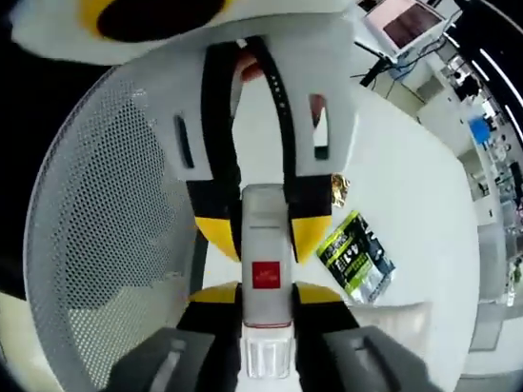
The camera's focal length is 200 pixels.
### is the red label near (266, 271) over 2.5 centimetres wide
No

